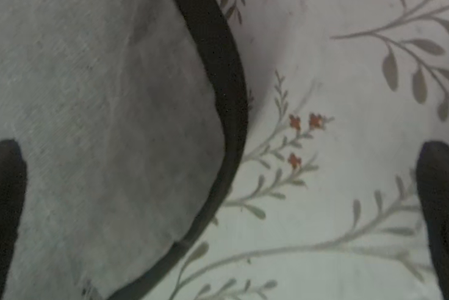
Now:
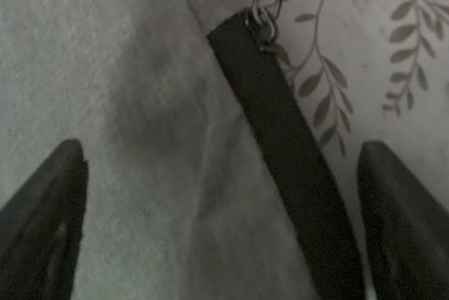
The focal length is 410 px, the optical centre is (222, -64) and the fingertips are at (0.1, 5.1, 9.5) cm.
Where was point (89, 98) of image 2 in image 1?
out of view
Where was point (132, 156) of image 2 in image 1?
[79, 25]
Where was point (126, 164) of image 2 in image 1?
[74, 32]
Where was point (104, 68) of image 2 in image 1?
out of view
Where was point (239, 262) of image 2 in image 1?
[157, 67]
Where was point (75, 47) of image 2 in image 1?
out of view
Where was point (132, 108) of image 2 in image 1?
out of view
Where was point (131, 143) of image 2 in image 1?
[78, 15]
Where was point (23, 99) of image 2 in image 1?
out of view
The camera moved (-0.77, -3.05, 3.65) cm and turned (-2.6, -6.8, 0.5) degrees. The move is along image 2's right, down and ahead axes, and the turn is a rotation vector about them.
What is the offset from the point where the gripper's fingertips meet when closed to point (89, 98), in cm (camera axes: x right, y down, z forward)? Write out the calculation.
Match in image 1: out of view, so can't triangulate
Depth ≈ 11.8 cm
Right of the camera ≈ -3.8 cm
Down from the camera ≈ 4.3 cm
From the fingertips = (right, down, depth) - fingertips = (-3.8, 4.3, 11.8) - (0.1, 5.1, 9.5) = (-3.9, -0.8, 2.3) cm
Would closing now pinch that exact spot? no
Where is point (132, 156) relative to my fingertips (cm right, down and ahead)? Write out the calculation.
Match in image 1: (79, 25)
Lens distortion: small
Without the rotation = (79, 25) rotated by (2.6, 6.8, -0.5) degrees = (133, 4)
Parallax in y = 4 - 156 = -152 px
Pixels from centre = 4 - (-64) = 68 px
Depth = (focal length · move down - pixels from centre · move ahead) / parallax = (410 · (-3.05) - 68 · 3.65) / (-152) = (-1250.5 - 248.2) / (-152) = -1498.7 / (-152) = 9.9 cm
Right of the camera ≈ -2.2 cm
Down from the camera ≈ 4.9 cm
From the fingertips = (right, down, depth) - fingertips = (-2.2, 4.9, 9.9) - (0.1, 5.1, 9.5) = (-2.3, -0.2, 0.4) cm
Would closing now pinch that exact spot? maybe
